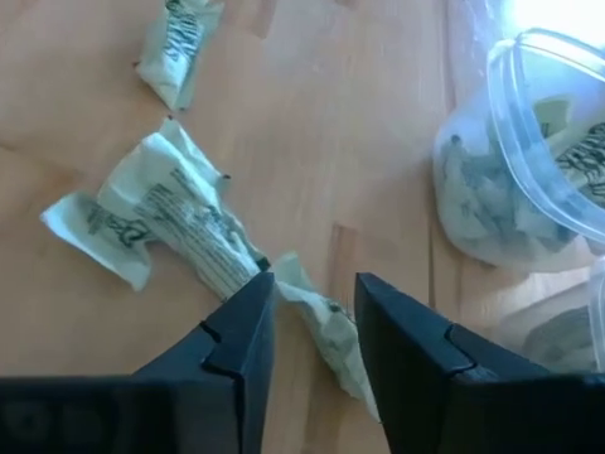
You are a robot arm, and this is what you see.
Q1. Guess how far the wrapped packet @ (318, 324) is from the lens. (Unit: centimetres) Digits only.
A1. 12.8

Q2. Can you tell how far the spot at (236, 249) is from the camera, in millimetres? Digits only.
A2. 126

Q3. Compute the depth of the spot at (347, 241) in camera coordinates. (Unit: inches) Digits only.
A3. 6.1

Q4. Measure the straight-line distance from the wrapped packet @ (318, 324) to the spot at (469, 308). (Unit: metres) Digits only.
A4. 0.072

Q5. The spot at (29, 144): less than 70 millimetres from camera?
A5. nope

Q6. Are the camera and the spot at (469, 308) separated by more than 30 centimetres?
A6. nope

